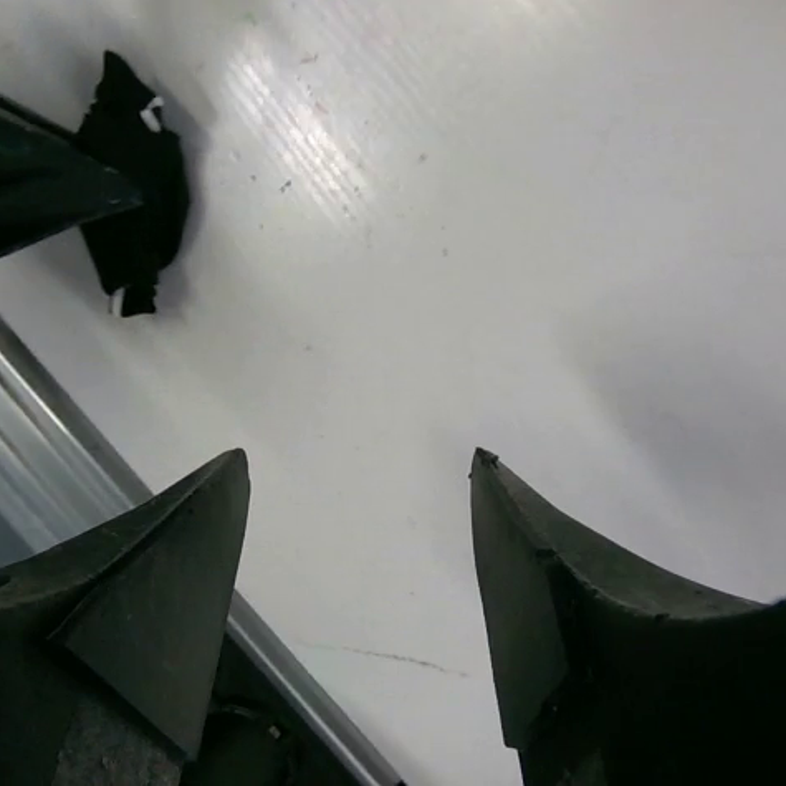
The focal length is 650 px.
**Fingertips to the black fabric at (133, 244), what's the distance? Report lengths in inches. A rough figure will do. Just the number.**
8

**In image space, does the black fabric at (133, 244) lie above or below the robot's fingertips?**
above

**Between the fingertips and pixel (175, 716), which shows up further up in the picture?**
the fingertips

